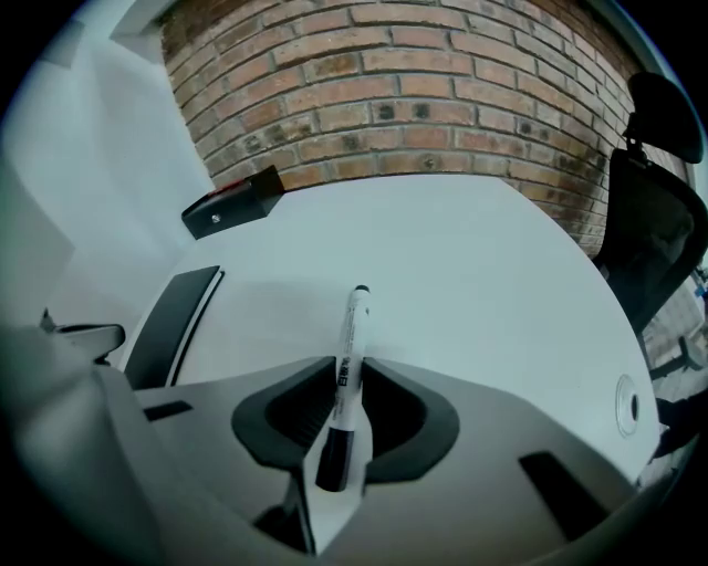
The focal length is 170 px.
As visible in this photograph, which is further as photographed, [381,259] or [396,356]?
[381,259]

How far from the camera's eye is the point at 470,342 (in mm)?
112

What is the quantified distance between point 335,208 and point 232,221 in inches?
9.34

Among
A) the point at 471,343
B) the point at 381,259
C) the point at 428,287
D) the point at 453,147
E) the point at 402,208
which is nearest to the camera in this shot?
the point at 471,343

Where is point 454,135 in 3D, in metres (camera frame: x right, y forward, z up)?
(0.228, 0.276, 0.323)

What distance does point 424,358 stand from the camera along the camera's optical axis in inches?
4.39

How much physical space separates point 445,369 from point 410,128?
1.427ft

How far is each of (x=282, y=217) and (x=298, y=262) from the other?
0.157 meters

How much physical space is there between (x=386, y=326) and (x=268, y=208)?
342 millimetres

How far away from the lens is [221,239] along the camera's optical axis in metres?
0.299

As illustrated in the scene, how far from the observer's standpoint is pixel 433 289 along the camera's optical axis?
0.149m

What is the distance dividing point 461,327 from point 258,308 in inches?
7.68

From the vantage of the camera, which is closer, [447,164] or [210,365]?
[210,365]

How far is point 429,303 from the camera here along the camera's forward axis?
0.140 meters

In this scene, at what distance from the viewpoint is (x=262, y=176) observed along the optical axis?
0.304m

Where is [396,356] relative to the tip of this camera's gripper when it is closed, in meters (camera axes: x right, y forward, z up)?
(0.039, 0.010, -0.006)

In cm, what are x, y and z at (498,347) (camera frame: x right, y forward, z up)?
(11.5, 10.3, -5.6)

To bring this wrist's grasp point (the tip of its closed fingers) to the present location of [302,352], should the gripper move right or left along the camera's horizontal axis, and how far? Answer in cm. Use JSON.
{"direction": "left", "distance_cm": 3.5}

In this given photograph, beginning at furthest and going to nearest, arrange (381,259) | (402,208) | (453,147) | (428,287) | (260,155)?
(260,155)
(453,147)
(402,208)
(381,259)
(428,287)

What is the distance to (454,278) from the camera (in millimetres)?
152

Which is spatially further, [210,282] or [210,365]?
[210,282]

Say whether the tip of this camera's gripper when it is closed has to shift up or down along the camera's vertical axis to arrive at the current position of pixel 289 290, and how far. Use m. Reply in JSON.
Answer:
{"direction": "up", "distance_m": 0.040}

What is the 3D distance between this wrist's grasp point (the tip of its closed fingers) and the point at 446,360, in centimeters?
7.6

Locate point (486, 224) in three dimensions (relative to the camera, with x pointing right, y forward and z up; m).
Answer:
(0.192, 0.199, 0.077)

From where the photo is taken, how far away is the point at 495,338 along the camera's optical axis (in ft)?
0.353

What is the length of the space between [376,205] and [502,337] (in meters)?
0.252

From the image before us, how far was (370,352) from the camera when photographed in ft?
0.400
